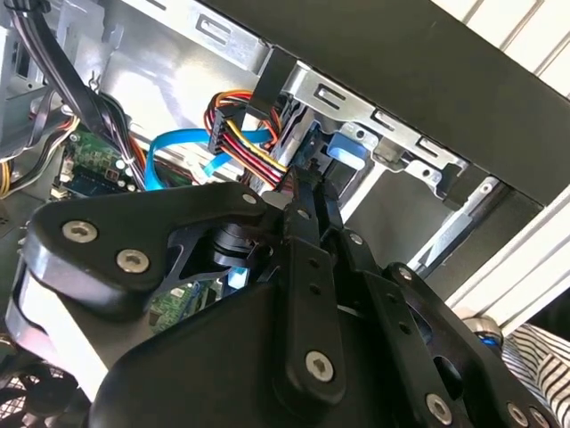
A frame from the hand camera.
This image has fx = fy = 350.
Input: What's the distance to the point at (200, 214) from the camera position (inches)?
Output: 3.8 in
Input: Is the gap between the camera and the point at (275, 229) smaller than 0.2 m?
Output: yes
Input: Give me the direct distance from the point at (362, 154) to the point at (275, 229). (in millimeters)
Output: 58 mm
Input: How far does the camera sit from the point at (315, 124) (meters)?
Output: 0.159 m
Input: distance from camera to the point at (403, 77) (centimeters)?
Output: 12.3 cm
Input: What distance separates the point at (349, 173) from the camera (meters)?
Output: 0.164 m
